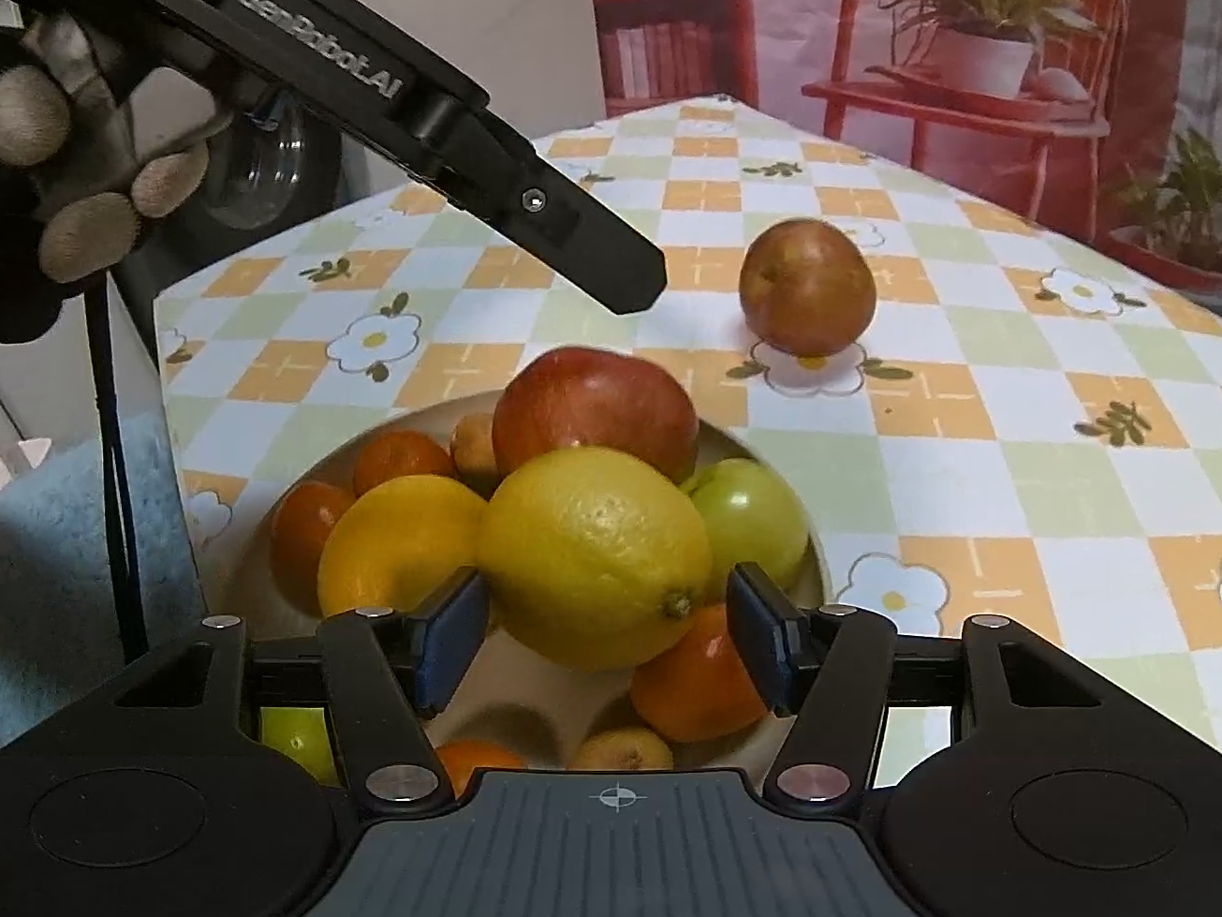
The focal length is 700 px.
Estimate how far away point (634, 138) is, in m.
0.594
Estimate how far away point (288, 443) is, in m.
0.312
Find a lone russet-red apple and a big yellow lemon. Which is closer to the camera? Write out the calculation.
Lone russet-red apple: at (808, 301), depth ≈ 29.3 cm
Big yellow lemon: at (596, 556), depth ≈ 13.5 cm
Comparison: 13.5 < 29.3
Answer: big yellow lemon
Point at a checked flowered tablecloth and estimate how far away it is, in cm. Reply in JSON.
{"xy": [1064, 472], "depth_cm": 24.9}
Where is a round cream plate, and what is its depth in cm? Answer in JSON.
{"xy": [816, 566], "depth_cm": 20.2}
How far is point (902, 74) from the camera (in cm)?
79.6
